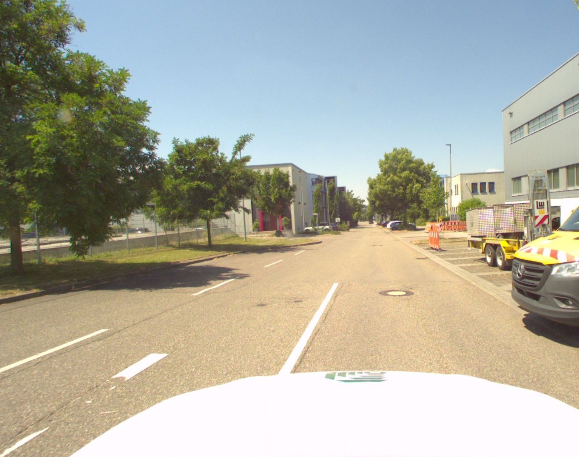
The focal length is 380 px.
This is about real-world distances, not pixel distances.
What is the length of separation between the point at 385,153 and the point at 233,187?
33046 mm

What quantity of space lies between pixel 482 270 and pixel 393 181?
38.6 metres

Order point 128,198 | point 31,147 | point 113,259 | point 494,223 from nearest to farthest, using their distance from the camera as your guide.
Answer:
point 31,147, point 128,198, point 494,223, point 113,259

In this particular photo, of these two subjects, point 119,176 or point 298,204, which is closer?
point 119,176

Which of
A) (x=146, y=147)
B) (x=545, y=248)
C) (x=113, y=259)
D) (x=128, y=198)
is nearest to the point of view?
(x=545, y=248)

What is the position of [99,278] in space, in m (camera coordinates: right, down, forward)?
(-5.39, 1.44, 12.08)

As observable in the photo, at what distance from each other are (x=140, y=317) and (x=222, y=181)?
16834 millimetres

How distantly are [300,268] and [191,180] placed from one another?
518 inches

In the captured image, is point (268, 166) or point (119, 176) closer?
point (119, 176)

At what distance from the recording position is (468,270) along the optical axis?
11.3 m

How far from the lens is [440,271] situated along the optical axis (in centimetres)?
1178

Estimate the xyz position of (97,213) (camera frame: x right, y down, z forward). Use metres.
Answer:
(-5.19, -0.40, 11.55)

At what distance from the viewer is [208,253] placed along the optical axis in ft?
68.1

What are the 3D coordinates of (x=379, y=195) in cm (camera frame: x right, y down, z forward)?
(1291, -463, 5188)

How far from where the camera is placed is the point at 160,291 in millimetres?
10000

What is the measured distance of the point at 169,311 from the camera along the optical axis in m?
7.70

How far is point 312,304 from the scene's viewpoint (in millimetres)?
7589

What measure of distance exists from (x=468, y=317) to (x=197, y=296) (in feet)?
19.6

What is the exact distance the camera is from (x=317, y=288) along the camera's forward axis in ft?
31.2

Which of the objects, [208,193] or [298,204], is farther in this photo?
[298,204]

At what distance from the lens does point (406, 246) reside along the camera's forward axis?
24495 mm

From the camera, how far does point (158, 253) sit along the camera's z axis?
20.4m

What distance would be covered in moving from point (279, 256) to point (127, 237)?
733 centimetres
